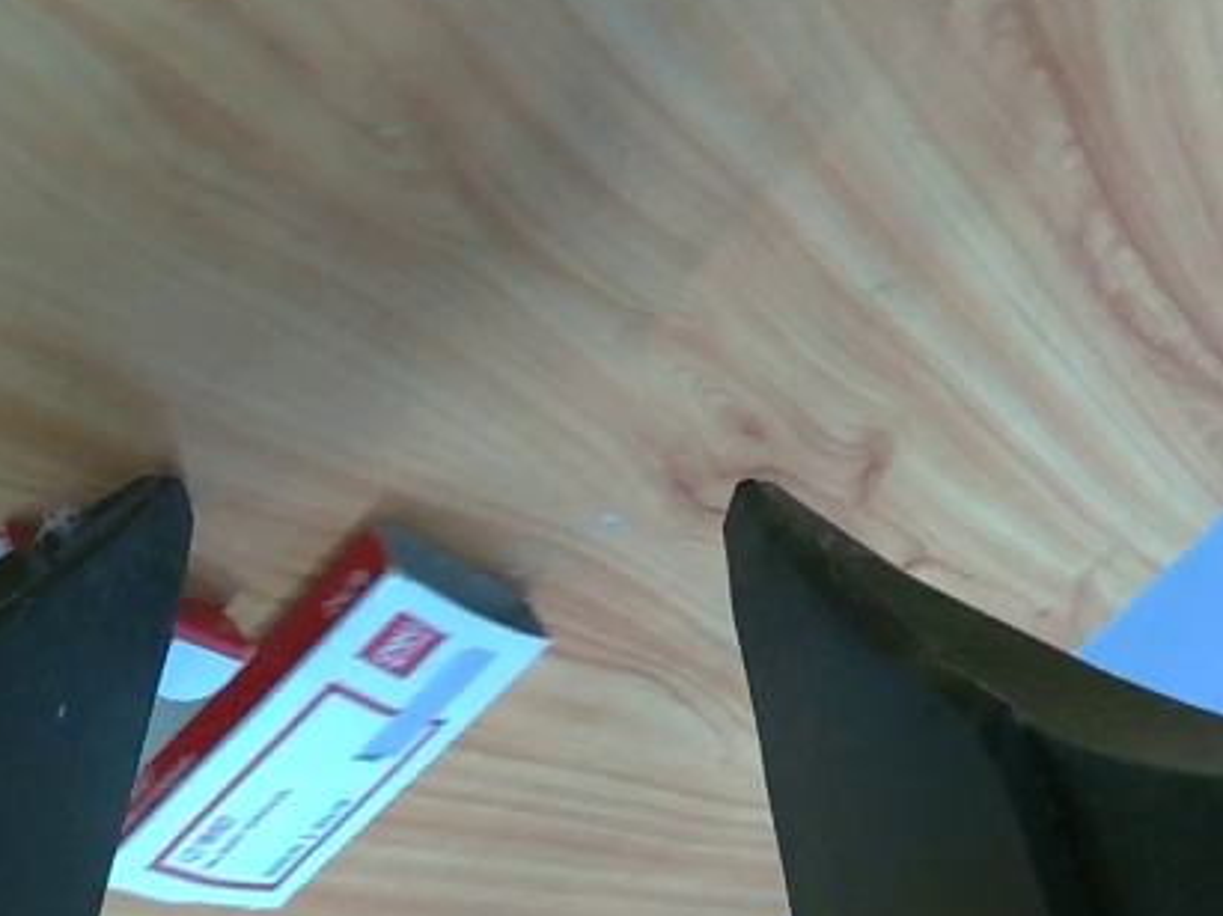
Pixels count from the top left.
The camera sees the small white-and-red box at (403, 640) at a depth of 6.7 inches.
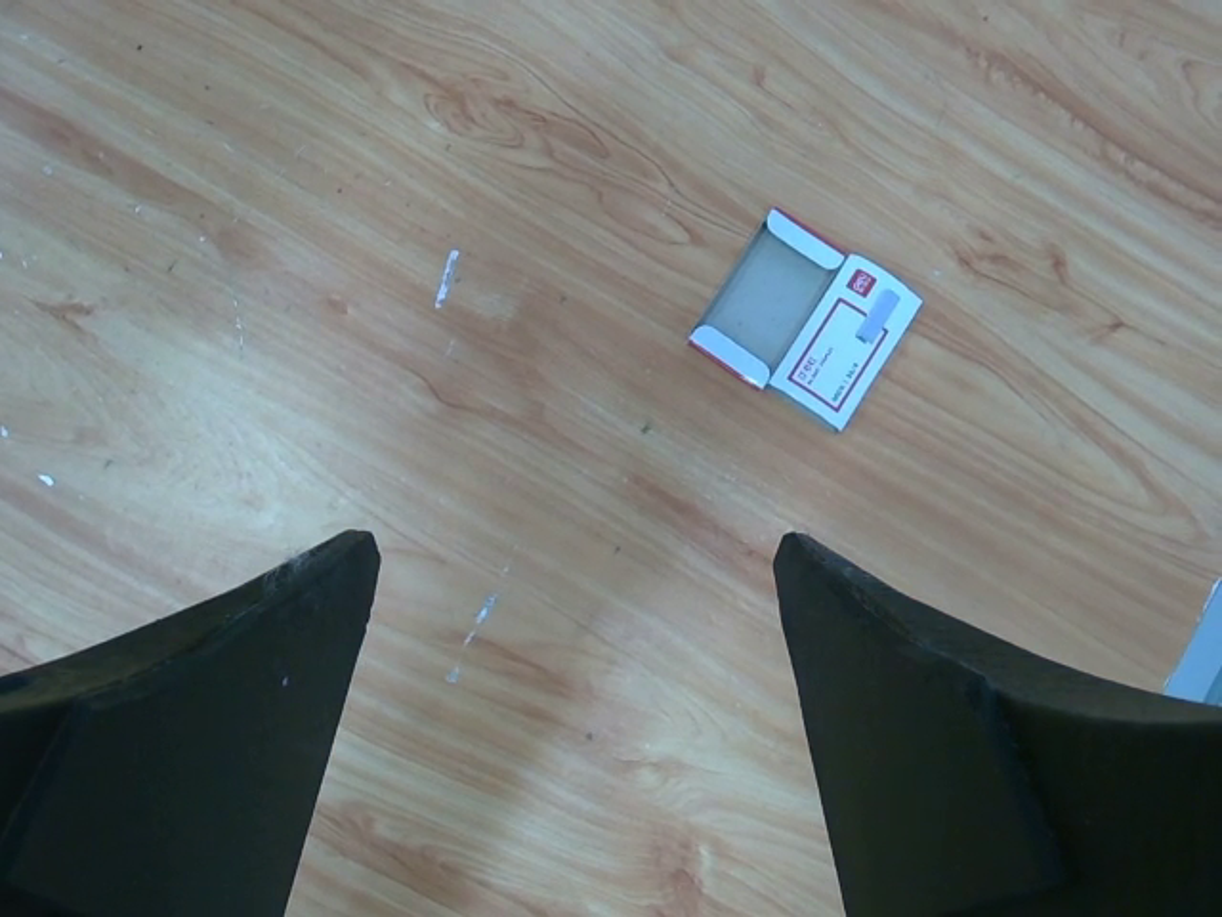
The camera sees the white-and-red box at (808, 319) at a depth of 12.6 inches.
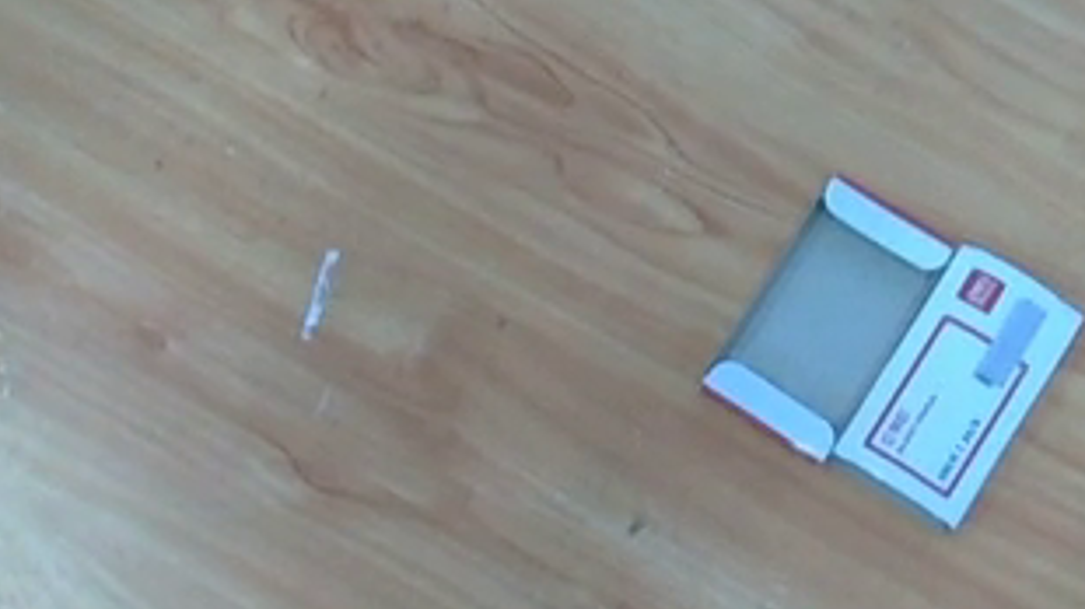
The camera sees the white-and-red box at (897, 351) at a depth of 14.4 inches.
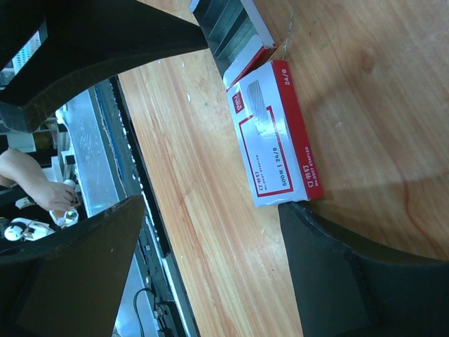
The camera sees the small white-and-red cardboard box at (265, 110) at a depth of 5.3 inches.
